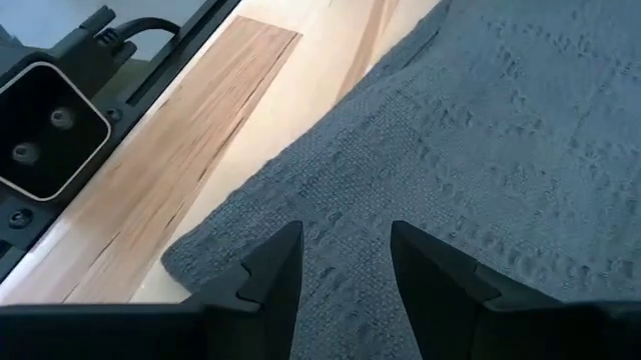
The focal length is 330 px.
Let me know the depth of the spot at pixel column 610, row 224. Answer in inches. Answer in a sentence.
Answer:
Seen from the camera, the spot at pixel column 610, row 224 lies at a depth of 5.5 in.
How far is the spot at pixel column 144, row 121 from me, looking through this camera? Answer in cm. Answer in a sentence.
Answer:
From where the picture was taken, the spot at pixel column 144, row 121 is about 16.7 cm away.
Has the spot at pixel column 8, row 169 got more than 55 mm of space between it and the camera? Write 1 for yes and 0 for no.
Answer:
1
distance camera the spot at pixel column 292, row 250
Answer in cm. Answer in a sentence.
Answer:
Along the camera's viewing axis, the spot at pixel column 292, row 250 is 8.2 cm out.
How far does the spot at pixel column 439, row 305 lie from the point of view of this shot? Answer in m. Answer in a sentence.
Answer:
Along the camera's viewing axis, the spot at pixel column 439, row 305 is 0.073 m out.
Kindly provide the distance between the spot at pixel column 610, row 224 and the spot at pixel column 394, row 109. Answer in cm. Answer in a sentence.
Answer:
Between the spot at pixel column 610, row 224 and the spot at pixel column 394, row 109, the distance is 10.8 cm.
